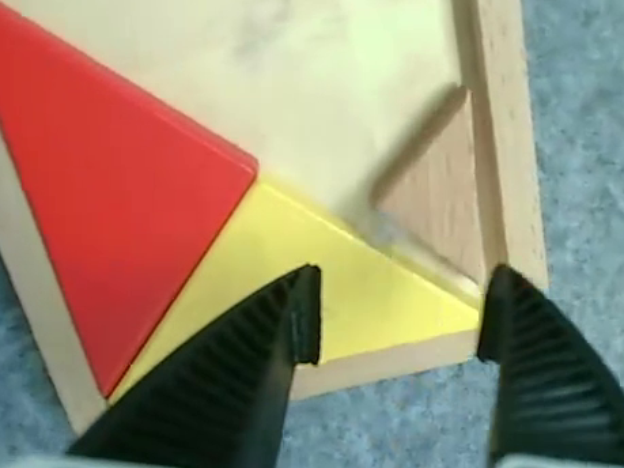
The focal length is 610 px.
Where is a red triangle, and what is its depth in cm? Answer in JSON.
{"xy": [117, 196], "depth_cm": 13.2}
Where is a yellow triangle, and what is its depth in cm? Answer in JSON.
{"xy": [350, 304], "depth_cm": 14.4}
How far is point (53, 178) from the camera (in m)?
0.130
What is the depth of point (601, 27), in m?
0.143
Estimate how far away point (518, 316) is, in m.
0.106
